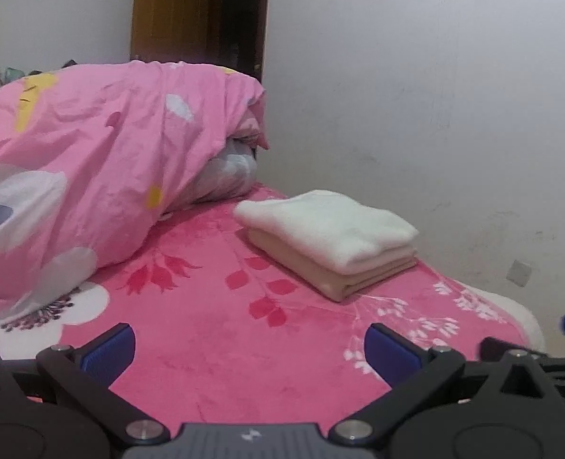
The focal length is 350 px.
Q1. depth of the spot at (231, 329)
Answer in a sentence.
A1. The spot at (231, 329) sits about 47.5 cm away.

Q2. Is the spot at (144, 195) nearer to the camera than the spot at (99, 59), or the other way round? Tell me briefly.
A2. the spot at (144, 195)

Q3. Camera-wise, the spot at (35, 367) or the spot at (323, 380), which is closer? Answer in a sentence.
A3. That would be the spot at (35, 367).

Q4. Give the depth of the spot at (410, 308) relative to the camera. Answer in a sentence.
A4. The camera is 54.8 cm from the spot at (410, 308).

